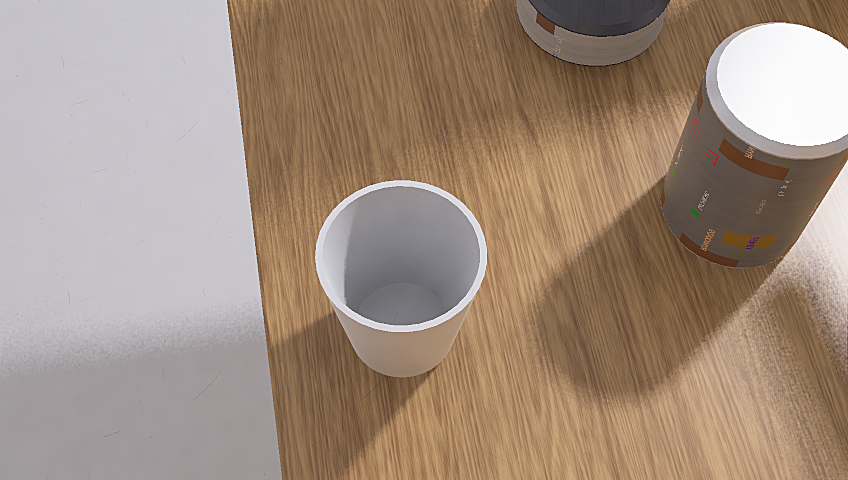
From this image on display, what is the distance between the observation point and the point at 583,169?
0.601 meters

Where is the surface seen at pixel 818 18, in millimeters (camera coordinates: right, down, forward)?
(228, -128, 653)

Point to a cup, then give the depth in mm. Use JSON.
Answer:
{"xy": [401, 272], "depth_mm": 556}

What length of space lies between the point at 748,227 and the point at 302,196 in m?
0.225

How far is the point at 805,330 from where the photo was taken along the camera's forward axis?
21.95 inches

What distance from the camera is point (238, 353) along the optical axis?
1.292 metres

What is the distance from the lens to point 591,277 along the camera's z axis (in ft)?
1.871

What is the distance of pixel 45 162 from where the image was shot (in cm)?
141.3

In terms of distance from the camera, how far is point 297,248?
0.576 m

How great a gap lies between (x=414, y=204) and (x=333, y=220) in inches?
1.59

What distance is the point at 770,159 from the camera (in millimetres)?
484

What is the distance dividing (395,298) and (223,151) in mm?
908

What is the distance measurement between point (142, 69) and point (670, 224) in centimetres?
105.6

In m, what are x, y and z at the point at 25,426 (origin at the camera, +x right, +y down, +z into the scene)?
(-0.441, 0.206, 1.247)

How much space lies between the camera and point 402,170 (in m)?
0.600

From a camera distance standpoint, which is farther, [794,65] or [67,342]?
[67,342]

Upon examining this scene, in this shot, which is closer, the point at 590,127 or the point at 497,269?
the point at 497,269

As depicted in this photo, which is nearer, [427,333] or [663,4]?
[427,333]
